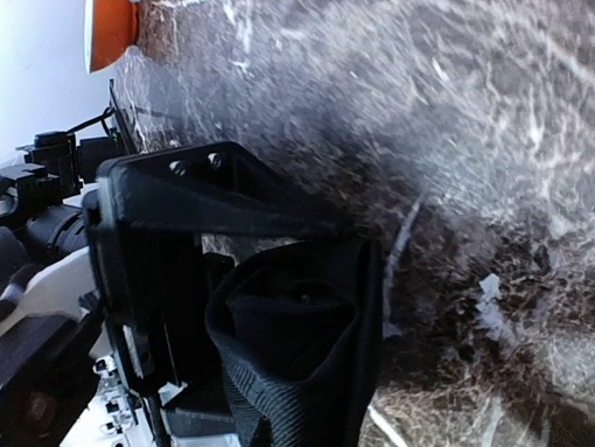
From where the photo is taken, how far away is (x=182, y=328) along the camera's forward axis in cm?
17.5

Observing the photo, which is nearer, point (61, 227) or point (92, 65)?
point (61, 227)

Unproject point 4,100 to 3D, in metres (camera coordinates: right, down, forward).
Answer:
(-0.511, -0.215, 0.545)

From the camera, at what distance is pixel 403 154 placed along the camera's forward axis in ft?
0.369

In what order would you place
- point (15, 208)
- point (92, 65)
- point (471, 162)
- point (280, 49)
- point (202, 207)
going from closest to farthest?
1. point (471, 162)
2. point (202, 207)
3. point (280, 49)
4. point (15, 208)
5. point (92, 65)

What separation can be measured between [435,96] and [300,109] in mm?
66

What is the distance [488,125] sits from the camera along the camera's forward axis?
0.087m

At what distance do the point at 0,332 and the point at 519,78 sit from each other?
0.555ft

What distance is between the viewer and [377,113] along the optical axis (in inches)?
4.64

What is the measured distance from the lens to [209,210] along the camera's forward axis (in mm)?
123

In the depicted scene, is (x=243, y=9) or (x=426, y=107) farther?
(x=243, y=9)

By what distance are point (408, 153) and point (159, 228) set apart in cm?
8.3

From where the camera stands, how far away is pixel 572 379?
0.074 m

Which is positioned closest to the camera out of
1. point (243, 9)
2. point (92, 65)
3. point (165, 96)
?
point (243, 9)

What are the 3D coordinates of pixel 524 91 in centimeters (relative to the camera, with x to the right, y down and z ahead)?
(5.1, -3.0, 7.6)

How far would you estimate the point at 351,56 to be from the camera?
12.3 centimetres

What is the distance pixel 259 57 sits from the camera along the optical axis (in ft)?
0.568

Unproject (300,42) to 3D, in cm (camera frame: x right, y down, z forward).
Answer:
(0.1, -7.0, 14.5)

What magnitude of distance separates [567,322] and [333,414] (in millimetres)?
57

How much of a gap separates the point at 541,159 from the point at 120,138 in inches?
20.73

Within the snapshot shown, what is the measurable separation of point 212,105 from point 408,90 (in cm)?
15.1

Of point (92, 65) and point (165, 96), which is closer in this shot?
point (165, 96)

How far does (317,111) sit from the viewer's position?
5.66 inches
